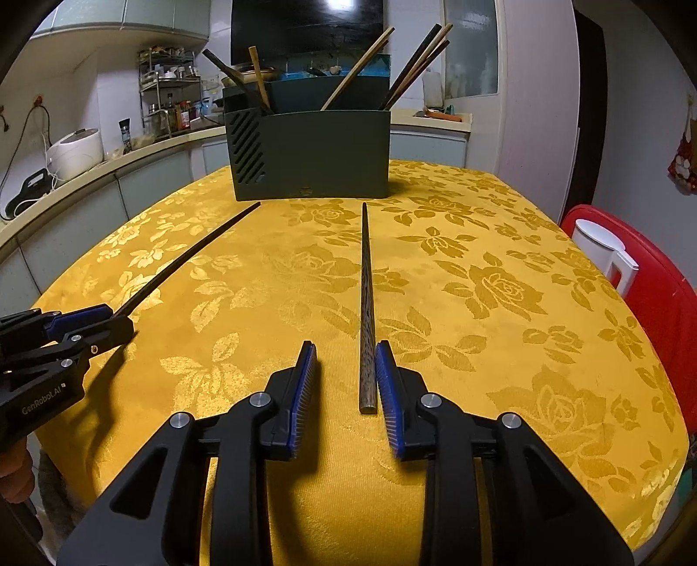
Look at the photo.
> At what distance from the camera does the spot at x=441, y=267 appear? Give it in centimetres. No need to be exact. Tell me briefly.
About 20 centimetres.
> How much depth separates the spot at x=313, y=258 from the spot at x=392, y=205? Give it in centimetres. No need to be exact. Tell me briefly.
Just about 10 centimetres.
> Which is more close to camera, the spot at x=346, y=205 or the spot at x=368, y=425? Tell me briefly.
It looks like the spot at x=368, y=425 is nearer.
> Let me know the depth of the spot at x=269, y=343. Give it in centimetres. No need to be exact. Tell me briefly.
Depth: 14 centimetres.
